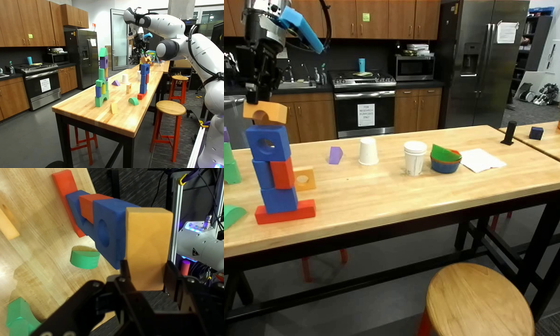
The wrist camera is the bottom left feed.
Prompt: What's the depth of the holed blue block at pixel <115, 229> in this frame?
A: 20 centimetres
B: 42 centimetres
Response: A

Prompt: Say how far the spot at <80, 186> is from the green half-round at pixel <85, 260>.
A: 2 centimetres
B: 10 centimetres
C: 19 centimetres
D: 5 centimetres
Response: C

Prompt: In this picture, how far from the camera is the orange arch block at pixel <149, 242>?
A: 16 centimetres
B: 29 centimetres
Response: A

